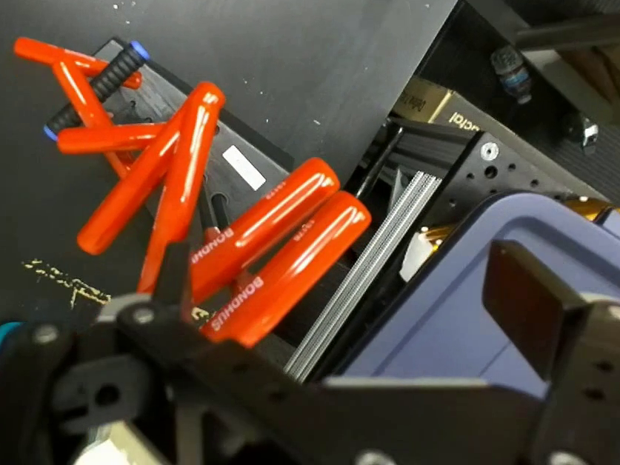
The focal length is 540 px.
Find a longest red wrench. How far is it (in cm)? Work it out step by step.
Pixel: (292, 269)
Edges: (273, 258), (307, 292)
Size in the image = sqrt((307 - 273)^2 + (292 - 258)^2) = 48 px
Real size: about 1.9 cm
Depth = focal length * real size / size in the image = 540 * 1.9 / 48 = 21.4 cm
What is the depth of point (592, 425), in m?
0.076
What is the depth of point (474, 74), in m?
1.288
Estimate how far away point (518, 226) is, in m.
0.401
